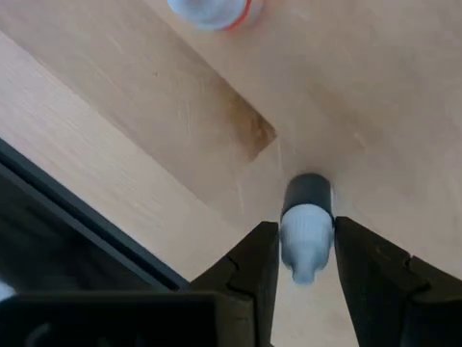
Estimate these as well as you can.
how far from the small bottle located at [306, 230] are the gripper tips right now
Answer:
Approximately 1.6 cm.
